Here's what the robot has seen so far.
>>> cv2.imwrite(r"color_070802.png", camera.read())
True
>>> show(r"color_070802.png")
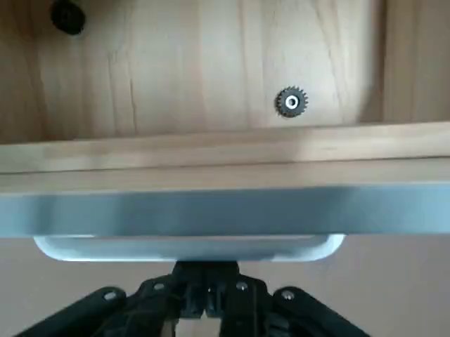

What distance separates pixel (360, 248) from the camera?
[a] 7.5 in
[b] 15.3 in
b
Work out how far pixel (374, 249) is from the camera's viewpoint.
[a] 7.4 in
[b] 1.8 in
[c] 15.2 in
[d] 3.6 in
c
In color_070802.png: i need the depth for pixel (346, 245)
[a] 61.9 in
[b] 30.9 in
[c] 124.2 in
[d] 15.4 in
d
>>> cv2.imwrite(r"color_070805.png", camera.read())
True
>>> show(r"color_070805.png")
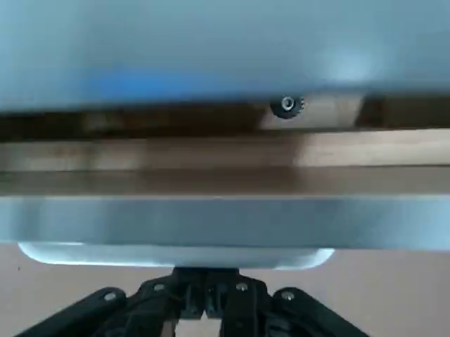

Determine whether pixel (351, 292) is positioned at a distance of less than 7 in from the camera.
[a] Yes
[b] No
b
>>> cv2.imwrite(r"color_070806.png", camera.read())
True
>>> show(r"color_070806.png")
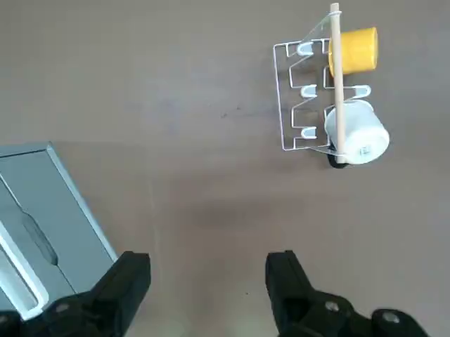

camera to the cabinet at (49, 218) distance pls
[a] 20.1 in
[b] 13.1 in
a
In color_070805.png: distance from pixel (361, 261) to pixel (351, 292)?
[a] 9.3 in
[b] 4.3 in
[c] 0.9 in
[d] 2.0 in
d
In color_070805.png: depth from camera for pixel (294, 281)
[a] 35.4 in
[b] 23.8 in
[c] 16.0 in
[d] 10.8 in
c
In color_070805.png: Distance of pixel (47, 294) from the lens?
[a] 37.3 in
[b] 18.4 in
b
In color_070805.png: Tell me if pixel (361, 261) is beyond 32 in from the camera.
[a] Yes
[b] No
b
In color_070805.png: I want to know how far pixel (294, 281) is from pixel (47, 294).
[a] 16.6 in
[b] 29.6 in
a
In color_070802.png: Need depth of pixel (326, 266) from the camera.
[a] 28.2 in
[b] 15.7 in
b
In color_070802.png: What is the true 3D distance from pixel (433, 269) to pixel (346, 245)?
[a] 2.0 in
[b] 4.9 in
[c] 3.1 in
b
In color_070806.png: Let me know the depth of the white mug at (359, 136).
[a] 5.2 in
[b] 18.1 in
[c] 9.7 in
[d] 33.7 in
b
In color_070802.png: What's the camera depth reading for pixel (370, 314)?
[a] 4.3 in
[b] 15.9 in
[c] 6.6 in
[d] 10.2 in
b
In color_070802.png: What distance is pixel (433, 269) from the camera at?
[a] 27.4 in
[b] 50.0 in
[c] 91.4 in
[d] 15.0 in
d
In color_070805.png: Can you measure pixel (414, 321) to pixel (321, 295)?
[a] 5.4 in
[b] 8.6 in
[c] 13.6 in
a
